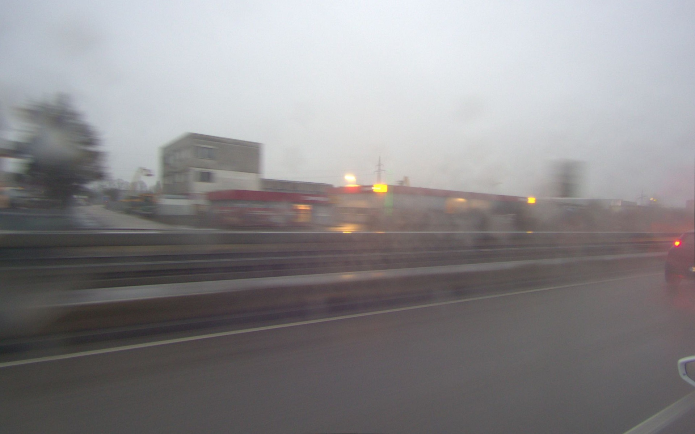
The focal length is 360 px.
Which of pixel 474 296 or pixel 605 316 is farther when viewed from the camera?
pixel 474 296

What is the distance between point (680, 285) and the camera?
750cm

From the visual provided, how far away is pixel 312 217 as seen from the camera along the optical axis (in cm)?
3587

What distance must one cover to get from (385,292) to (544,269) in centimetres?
543

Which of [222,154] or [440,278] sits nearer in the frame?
[440,278]

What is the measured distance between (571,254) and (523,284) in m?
4.12

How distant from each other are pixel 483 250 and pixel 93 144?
45.4 meters

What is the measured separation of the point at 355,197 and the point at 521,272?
4335 centimetres

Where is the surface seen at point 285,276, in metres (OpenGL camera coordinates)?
(-1.16, -0.98, -6.39)

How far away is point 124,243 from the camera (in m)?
5.10

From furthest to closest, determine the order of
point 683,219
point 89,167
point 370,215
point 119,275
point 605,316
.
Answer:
point 89,167 → point 370,215 → point 683,219 → point 605,316 → point 119,275

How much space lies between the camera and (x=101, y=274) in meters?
4.83

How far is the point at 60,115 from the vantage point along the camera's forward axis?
30.8 m

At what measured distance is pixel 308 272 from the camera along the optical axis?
249 inches

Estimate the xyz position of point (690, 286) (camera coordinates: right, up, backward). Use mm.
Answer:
(7046, -1325, -7385)

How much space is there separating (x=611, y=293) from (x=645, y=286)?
4.23 feet

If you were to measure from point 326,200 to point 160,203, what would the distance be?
810 inches

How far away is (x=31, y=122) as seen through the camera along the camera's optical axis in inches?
1080

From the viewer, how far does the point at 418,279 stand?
8.36 meters

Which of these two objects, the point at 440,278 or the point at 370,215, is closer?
the point at 440,278

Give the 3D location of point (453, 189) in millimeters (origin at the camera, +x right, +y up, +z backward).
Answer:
(15952, 4453, -55145)

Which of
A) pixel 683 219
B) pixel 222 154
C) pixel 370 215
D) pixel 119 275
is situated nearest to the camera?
pixel 119 275

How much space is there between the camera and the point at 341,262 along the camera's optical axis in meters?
6.77
